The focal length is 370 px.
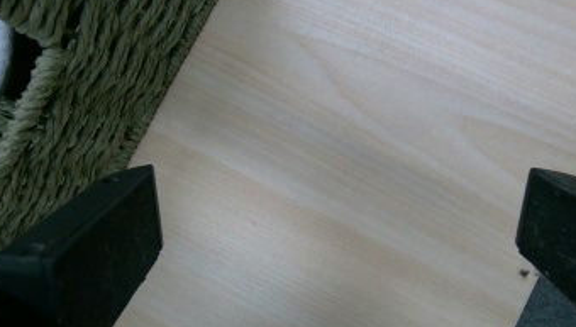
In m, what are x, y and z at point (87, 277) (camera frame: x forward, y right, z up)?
(0.064, -0.034, -0.019)

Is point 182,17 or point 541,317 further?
point 541,317

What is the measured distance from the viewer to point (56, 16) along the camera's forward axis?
10.8cm

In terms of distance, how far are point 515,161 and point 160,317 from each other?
0.182 meters

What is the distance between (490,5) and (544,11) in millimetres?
24

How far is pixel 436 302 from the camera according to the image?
163 mm

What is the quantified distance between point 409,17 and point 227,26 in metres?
0.087

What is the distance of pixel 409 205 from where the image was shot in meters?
0.165

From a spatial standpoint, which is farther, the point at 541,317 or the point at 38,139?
the point at 541,317

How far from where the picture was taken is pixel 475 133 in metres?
0.161

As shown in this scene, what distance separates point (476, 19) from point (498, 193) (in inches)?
3.14

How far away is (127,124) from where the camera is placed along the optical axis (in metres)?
0.166

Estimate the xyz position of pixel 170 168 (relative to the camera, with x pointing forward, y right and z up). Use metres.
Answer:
(0.184, -0.058, -0.002)

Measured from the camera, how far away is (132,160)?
18.7 cm

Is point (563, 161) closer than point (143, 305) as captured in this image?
Yes

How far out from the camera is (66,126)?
132mm

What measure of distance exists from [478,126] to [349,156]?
0.059 meters

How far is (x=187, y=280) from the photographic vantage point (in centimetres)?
18.1

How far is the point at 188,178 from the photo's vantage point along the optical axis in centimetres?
18.2

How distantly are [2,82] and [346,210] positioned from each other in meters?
0.143

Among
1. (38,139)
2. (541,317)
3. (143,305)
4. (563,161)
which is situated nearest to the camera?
(38,139)

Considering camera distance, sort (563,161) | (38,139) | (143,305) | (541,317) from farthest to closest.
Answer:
(541,317) → (143,305) → (563,161) → (38,139)

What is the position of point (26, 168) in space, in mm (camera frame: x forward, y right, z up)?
(124, -86, -2)
